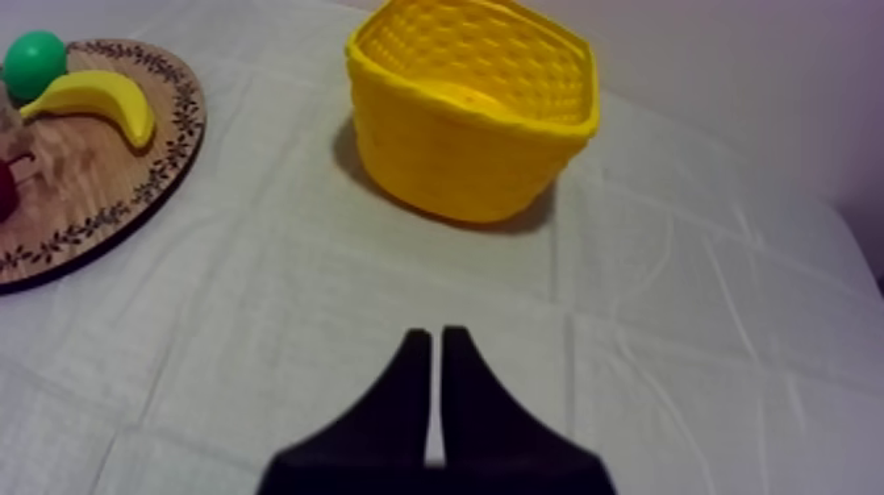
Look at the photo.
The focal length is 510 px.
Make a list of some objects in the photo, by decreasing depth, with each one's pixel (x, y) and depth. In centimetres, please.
yellow toy banana: [111, 95]; 31.3 cm
yellow plastic basket: [465, 109]; 29.2 cm
round wooden tray: [83, 191]; 28.7 cm

